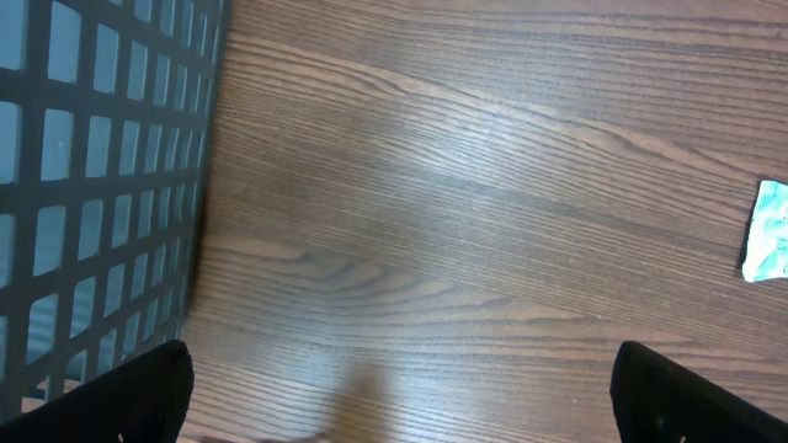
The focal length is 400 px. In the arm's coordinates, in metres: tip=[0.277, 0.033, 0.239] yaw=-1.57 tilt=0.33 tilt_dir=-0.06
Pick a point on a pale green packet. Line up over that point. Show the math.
Pale green packet: at (765, 266)
Spot straight below the gripper: (388, 225)
Error right in the image ≈ 0.333 m
Error up in the image ≈ -0.034 m
Image right, in the arm's axes = (cos(yaw), sin(yaw)) = (cos(-1.57), sin(-1.57)) = (0.001, -1.000)
Image up, in the arm's axes = (-sin(yaw), cos(yaw)) = (1.000, 0.001)
Move = error right × image right + error up × image up = 0.333 × (0.001, -1.000) + (-0.034) × (1.000, 0.001) = (-0.034, -0.333) m
Target = tip + move = (0.277, 0.033) + (-0.034, -0.333) = (0.243, -0.300) m
Length of the move = √((-0.034)² + (-0.333)²) = 0.335 m
Lined up to begin with (within 0.02 m)? 0.335 ≥ 0.02, so no
